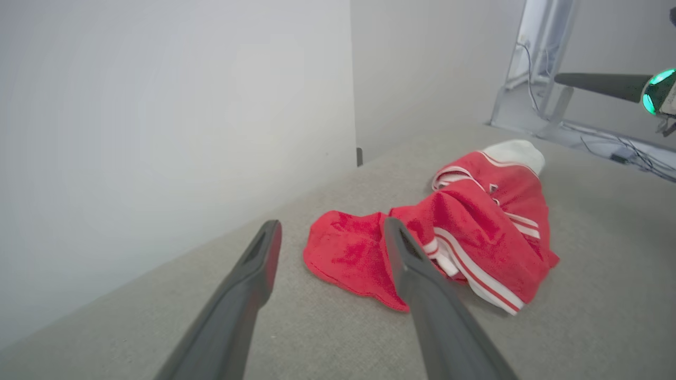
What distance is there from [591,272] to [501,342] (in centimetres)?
15.2

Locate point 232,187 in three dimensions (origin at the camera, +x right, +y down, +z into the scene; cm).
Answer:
(-20.9, 1.1, 52.3)

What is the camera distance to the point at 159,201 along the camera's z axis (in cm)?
44.8

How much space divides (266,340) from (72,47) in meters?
0.418

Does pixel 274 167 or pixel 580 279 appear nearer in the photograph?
pixel 580 279

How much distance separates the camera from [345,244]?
0.940 ft

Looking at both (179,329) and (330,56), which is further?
(330,56)

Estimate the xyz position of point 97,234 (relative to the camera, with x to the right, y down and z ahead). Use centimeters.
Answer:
(-38.4, 8.5, 40.8)

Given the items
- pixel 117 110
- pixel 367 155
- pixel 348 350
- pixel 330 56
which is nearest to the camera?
pixel 348 350

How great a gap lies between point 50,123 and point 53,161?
5.4 centimetres

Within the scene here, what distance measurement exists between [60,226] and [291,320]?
1.307ft

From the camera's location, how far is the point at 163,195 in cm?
44.9

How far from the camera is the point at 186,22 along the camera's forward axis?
1.227ft

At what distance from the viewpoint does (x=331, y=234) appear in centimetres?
29.8

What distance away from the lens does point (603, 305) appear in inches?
9.56

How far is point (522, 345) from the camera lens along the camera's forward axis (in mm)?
216

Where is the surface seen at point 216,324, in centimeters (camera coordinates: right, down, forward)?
(-2.9, 3.4, 6.1)

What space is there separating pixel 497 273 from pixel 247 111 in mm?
454

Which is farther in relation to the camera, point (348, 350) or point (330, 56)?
point (330, 56)

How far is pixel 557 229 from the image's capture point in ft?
1.057

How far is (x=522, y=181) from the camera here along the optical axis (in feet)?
1.182

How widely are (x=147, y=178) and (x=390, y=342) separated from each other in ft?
1.430

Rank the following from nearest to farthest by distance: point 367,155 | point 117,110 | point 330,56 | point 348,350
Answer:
point 348,350
point 117,110
point 330,56
point 367,155
